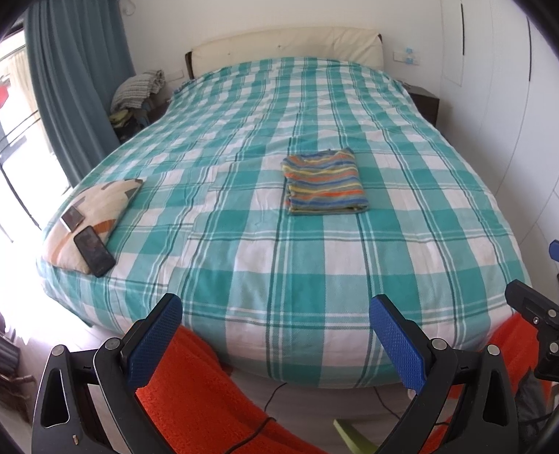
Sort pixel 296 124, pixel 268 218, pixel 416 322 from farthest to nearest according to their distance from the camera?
pixel 296 124, pixel 268 218, pixel 416 322

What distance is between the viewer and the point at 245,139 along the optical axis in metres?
0.807

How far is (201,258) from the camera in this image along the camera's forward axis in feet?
1.478

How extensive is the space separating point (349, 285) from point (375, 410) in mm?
570

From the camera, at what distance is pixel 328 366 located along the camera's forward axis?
33.0 centimetres

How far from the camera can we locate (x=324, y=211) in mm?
495

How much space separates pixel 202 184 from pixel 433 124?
1875mm

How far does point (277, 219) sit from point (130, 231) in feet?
1.377

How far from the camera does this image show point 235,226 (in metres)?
0.502

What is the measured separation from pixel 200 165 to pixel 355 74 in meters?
1.328

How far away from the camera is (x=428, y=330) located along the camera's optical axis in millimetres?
297

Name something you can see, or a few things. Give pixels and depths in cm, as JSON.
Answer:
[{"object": "folded striped garment", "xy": [325, 184], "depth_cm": 53.2}, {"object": "cushion", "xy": [95, 208], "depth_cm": 55.5}, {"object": "checked bed", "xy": [277, 281], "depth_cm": 39.6}, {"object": "phone", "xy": [95, 251], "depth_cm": 46.1}]

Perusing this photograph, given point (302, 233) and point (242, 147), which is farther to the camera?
point (242, 147)

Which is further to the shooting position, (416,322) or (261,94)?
(261,94)

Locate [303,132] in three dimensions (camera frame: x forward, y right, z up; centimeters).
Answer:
(79.1, 9.0, 35.4)

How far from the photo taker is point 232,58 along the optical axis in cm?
148.7

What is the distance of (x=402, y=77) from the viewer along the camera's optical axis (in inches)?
58.74

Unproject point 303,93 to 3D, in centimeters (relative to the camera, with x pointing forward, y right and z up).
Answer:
(122.4, 15.2, 83.4)
